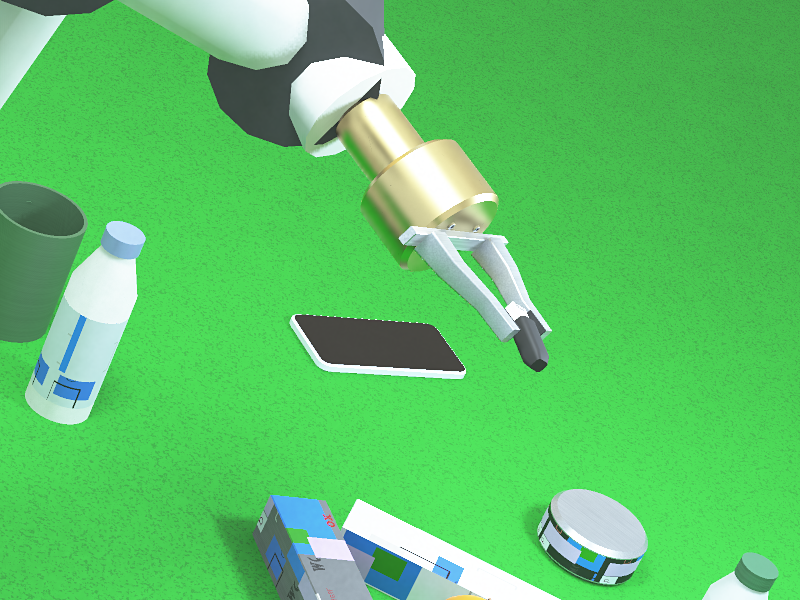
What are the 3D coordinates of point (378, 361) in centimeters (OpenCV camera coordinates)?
(-1.8, 5.2, 216.1)

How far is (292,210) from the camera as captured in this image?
2346mm

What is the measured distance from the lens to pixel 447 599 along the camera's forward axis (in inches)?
71.89

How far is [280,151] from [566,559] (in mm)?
602

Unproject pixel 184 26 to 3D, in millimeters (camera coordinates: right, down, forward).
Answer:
(-124, -157, 1467)

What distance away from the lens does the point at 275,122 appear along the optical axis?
1.558 meters

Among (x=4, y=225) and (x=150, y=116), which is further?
(x=150, y=116)

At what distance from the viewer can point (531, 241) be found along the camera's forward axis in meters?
2.488

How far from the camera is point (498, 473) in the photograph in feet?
6.895

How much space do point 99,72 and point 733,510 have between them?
2.403 feet

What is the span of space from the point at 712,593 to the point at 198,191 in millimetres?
658

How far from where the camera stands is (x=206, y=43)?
1.498 meters

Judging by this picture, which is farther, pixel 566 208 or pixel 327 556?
pixel 566 208

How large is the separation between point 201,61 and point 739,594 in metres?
0.907

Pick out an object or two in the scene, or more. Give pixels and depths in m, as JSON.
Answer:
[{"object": "plug", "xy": [528, 339], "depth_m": 1.499}, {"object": "can", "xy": [592, 537], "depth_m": 2.007}]

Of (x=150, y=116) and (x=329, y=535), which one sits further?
(x=150, y=116)

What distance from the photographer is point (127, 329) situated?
6.766 ft

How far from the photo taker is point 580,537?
2.002 meters
